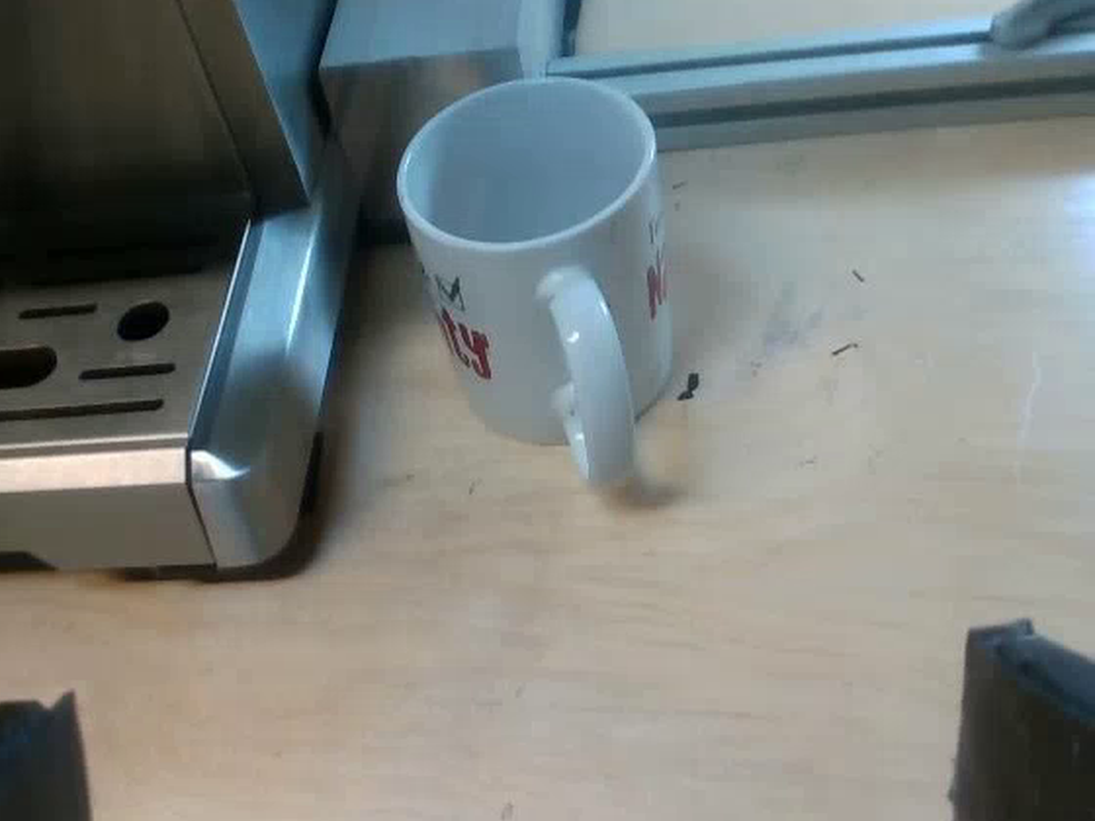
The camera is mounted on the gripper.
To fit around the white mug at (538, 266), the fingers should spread 8 cm.
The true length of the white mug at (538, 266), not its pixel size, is 12 cm.
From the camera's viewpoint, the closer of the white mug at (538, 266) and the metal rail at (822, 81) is the white mug.
